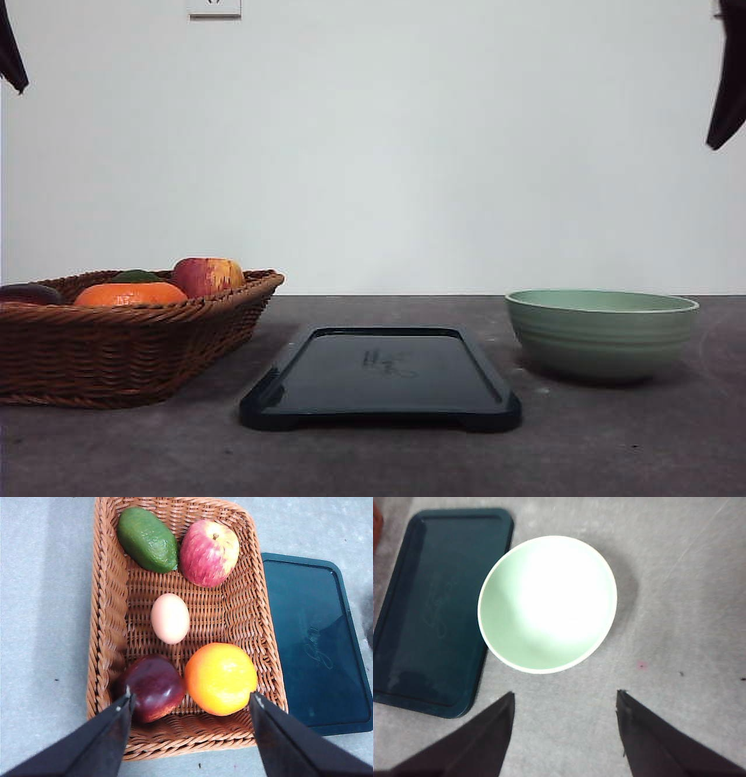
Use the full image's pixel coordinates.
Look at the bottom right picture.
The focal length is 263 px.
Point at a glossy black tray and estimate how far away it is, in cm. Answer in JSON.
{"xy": [433, 608], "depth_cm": 33.5}
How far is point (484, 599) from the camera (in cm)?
26.7
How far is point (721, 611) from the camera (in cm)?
26.2
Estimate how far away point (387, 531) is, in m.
0.39
